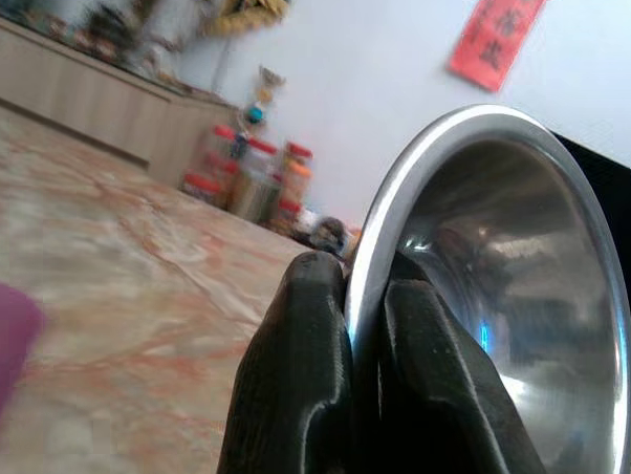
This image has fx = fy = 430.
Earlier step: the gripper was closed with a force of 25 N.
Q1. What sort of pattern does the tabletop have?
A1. Marble-like veins and swirls

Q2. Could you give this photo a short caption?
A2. Gripper holding a shiny metal bowl

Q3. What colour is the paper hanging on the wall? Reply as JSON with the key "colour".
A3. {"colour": "red"}

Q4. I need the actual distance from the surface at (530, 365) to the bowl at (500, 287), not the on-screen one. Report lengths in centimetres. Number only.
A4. 3.0

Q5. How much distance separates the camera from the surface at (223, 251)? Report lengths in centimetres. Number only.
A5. 65.8

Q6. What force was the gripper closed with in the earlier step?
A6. The gripper was closed with a force of 25 N.

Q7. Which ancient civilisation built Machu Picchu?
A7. The Inca

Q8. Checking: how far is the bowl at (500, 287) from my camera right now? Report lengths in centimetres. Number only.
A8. 15.3

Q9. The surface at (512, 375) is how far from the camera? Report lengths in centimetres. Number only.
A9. 15.3

